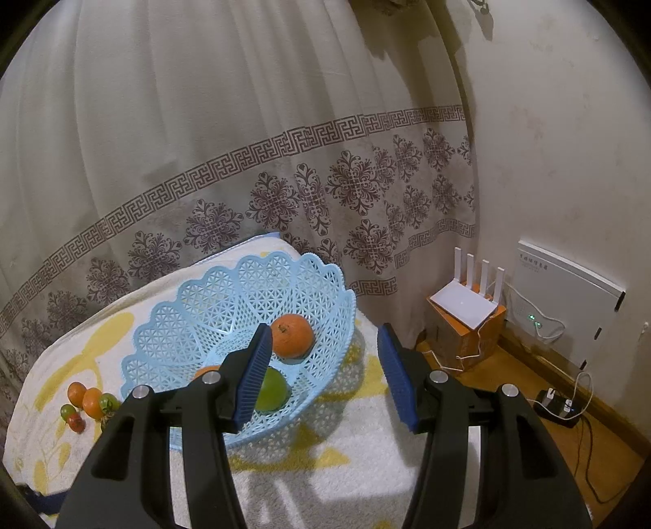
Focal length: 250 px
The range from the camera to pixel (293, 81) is 38.5 cm.
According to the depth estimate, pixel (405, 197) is 71.2 cm from the camera.
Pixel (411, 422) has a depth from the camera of 6.5 cm.
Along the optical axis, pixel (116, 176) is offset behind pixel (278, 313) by 11.0 cm.
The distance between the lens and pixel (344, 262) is 59.5 cm.
